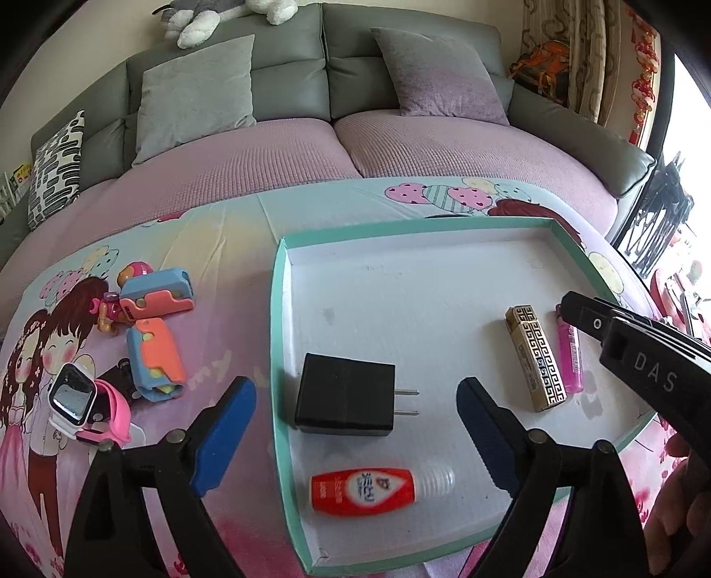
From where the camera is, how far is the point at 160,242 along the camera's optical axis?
0.891 feet

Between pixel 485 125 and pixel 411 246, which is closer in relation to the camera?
pixel 411 246

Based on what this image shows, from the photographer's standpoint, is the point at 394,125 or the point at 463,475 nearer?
the point at 463,475

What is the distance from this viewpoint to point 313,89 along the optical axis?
2.233 ft

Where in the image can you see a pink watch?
(85, 405)

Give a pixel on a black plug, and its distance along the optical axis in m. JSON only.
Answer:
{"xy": [345, 400], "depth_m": 0.136}

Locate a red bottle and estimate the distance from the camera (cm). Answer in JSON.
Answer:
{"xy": [365, 491], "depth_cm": 11.3}

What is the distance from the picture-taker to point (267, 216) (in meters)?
0.290

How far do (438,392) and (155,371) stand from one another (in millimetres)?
195

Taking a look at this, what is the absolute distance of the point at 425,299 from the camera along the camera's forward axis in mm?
208

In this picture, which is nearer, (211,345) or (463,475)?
(463,475)

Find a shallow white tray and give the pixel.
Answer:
(285, 338)

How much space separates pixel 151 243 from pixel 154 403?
221 mm

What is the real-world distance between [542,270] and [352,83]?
84.5cm

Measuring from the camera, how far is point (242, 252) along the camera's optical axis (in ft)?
0.826

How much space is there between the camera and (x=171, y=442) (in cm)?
6.3

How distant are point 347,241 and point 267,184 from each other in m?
0.238

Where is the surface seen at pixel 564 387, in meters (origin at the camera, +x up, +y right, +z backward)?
(-0.060, 0.154, -0.151)

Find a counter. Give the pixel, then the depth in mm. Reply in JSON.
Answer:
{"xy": [231, 249], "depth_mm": 255}

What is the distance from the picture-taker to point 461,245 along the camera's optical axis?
0.244 m

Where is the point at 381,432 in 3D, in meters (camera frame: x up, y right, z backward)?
(-0.067, 0.014, -0.134)

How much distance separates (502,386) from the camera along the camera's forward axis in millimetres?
162
